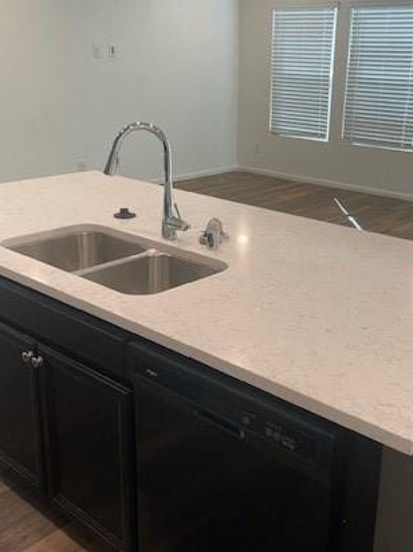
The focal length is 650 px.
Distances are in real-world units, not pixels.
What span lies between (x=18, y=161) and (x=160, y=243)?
178 inches

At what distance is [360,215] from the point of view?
20.5ft

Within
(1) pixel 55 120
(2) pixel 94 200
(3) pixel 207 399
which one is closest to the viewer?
(3) pixel 207 399

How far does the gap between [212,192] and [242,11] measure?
2.49 m

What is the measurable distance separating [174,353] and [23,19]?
5.39 meters

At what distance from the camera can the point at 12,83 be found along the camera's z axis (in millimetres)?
6096

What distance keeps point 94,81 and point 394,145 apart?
3.22m

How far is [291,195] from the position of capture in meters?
7.06

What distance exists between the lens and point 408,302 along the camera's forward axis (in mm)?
1675

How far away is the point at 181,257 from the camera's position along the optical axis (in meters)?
2.14

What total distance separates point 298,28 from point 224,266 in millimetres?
6206

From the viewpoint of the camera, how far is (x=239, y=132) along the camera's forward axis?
329 inches

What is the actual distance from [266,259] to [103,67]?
5.32 m

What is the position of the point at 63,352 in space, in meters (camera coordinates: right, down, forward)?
(-0.40, 0.21, 1.86)

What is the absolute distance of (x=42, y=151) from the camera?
21.2 ft

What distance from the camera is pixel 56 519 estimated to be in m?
2.23

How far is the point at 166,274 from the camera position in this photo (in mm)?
2222

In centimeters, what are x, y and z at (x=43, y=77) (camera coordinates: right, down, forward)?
(-154, -189, 629)

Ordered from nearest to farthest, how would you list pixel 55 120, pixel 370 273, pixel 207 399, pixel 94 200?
pixel 207 399 < pixel 370 273 < pixel 94 200 < pixel 55 120

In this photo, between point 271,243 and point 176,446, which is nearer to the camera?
point 176,446

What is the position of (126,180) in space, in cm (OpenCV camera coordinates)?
(-38, -45, 314)

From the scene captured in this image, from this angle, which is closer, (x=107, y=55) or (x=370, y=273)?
(x=370, y=273)
